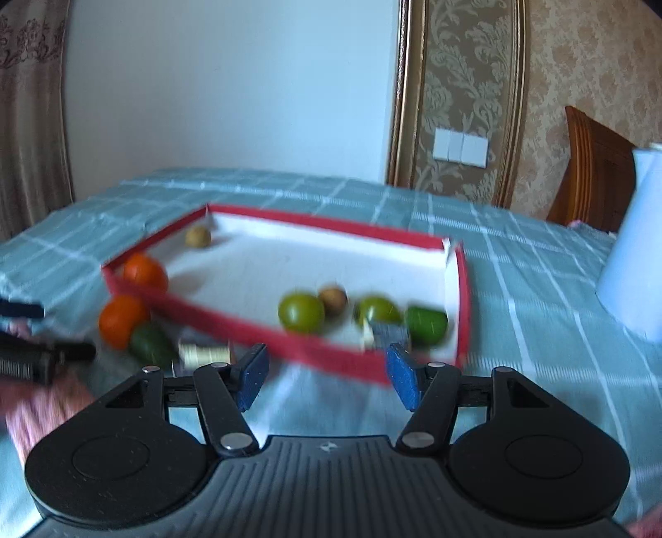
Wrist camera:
Range to the spot at pixel x=256, y=72 in inches? Round it. Reply in plain English. The estimated depth of the spot at pixel x=256, y=72 from the camera is 30 in.
From where this photo was taken, how far away is the spot at pixel x=236, y=152 in inches? Round it. Reply in plain English. Relative to the camera, the spot at pixel x=236, y=152 sits at a depth of 35 in.
Is the spot at pixel x=483, y=59 less than 20 in from the camera? (yes/no) no
